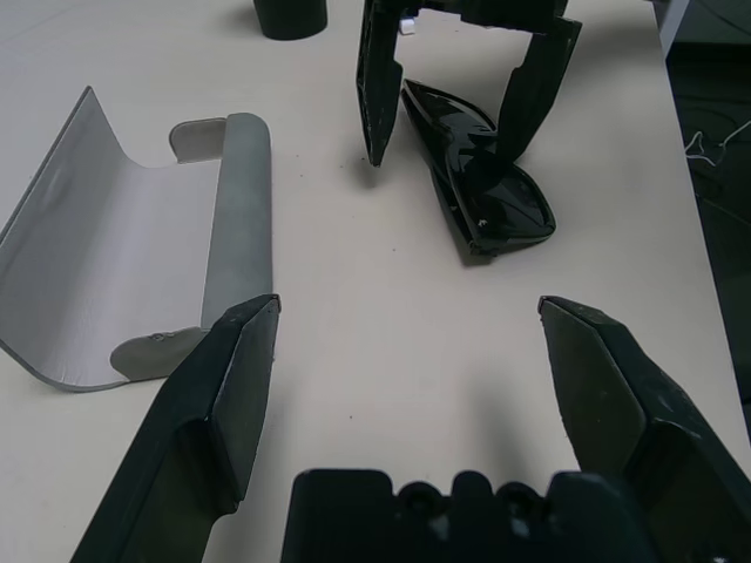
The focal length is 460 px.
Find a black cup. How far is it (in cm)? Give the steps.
Position in the image: (288, 20)
Opposite edges: (259, 20), (326, 20)
Apparent size = 326 - 259 = 67 px
Real size ≈ 5.7 cm
Distance from the camera = focal length · real size / apparent size = 460 · 5.7 / 67 = 39.1 cm
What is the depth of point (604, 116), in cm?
27.2
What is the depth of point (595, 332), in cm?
9.6
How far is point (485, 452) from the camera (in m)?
0.15
